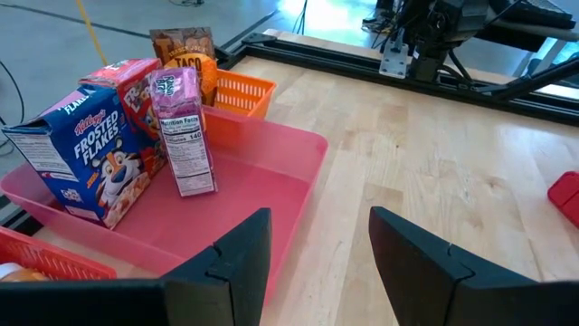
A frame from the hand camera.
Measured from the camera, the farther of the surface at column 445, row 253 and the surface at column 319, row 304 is the surface at column 319, row 304.
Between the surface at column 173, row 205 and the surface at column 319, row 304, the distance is 18.6 cm.
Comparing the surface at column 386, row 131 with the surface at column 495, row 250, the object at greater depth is the surface at column 386, row 131.
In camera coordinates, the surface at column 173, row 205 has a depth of 32.2 cm.
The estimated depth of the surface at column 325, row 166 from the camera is 38.8 cm.
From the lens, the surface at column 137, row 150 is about 30.2 cm away.
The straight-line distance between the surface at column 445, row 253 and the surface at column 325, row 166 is 32.0 cm.
